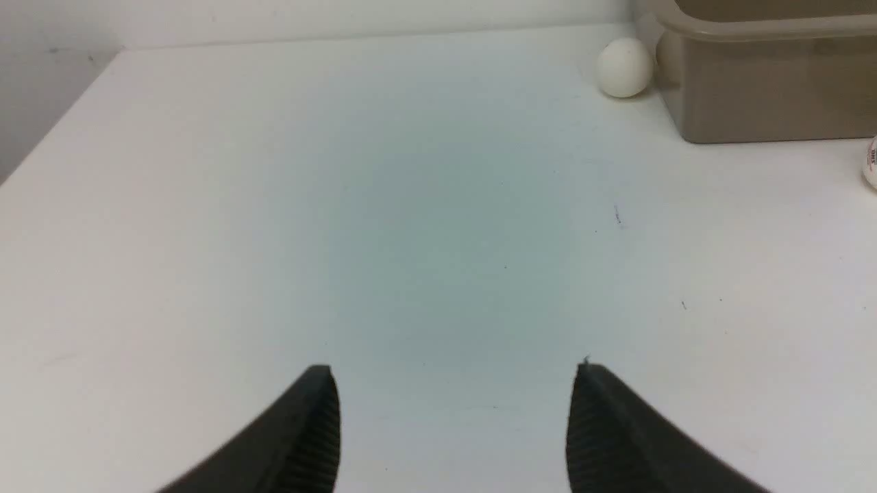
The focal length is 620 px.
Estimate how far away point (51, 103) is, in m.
0.610
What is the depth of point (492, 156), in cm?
41.1
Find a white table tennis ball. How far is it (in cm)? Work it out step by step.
Position in the image: (625, 59)
Endpoints: (624, 38), (624, 97)
Apparent span = 97 - 38 = 59 px
Physical span ~ 4.0 cm
Depth = focal length * physical span / apparent span = 620 * 4.0 / 59 = 42.0 cm
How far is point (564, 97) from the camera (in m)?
0.461
